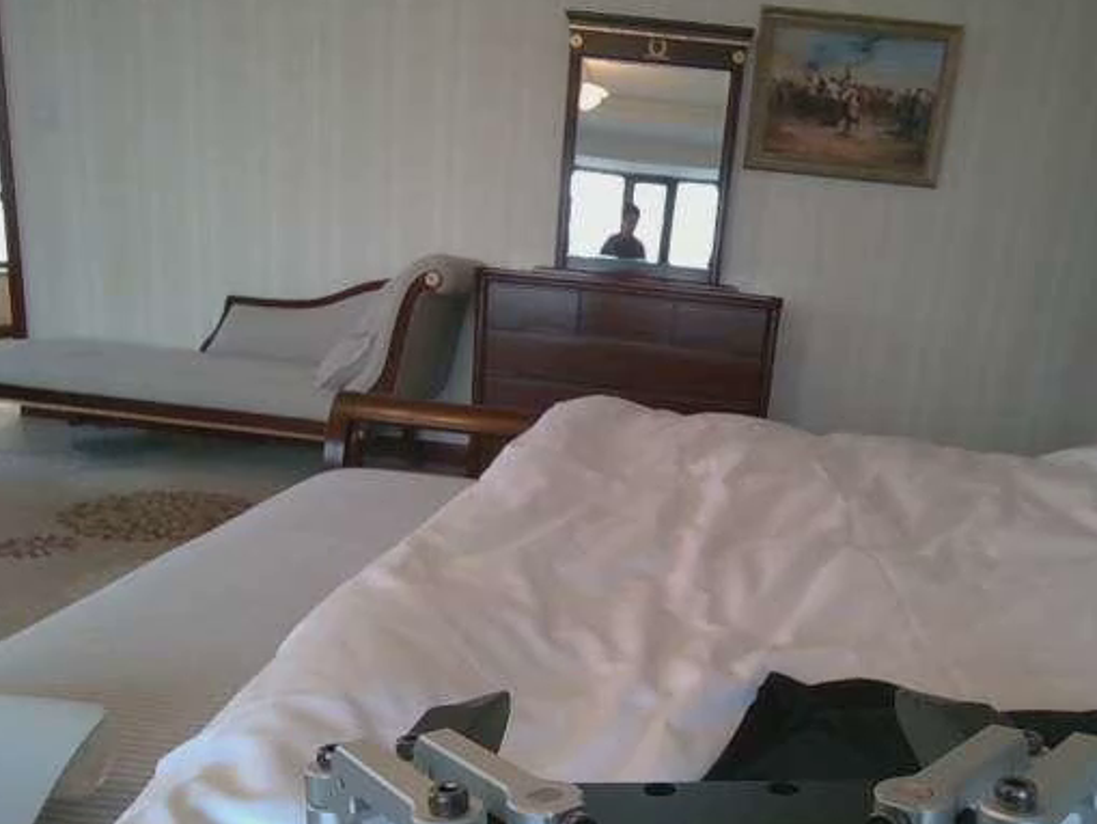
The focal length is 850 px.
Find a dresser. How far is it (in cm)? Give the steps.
Pixel: (561, 335)
Opposite edges: (475, 337), (772, 357)
Apparent size = √((772 − 475)² + (357 − 337)²) = 298 px
Physical size ≈ 111.9 cm
Depth = focal length × physical size ÷ apparent size = 850 × 111.9 ÷ 298 = 319.2 cm
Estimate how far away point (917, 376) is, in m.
3.631
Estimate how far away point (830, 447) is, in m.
1.509
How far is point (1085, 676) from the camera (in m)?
0.665
